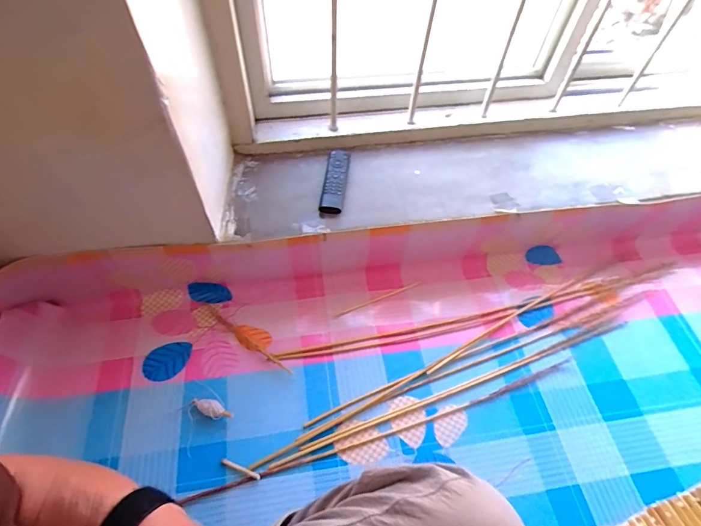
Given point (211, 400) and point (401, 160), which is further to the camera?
point (401, 160)

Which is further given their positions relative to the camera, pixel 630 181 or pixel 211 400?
pixel 630 181

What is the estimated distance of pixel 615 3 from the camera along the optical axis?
2.371ft

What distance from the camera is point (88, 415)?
2.208 ft

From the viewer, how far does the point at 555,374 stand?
2.433ft

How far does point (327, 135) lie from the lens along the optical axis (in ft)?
2.766

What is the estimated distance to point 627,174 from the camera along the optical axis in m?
0.826

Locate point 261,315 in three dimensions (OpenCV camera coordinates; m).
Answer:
(-0.181, 0.107, 0.819)

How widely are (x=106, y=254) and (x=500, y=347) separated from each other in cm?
74.8

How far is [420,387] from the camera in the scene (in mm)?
727

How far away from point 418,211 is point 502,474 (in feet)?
1.550

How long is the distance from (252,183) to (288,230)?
5.52 inches

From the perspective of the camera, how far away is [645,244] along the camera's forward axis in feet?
2.882

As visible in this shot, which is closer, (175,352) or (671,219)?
(175,352)

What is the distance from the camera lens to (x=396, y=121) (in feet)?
2.781

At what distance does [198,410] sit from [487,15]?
84.9cm

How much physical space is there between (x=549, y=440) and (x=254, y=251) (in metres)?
0.608

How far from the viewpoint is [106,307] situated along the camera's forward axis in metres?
0.835

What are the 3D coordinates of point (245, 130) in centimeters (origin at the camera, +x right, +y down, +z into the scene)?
(-21.0, -26.4, 80.4)

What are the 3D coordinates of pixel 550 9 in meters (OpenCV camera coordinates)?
(0.388, -0.492, 0.783)

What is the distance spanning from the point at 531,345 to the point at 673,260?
1.310 ft
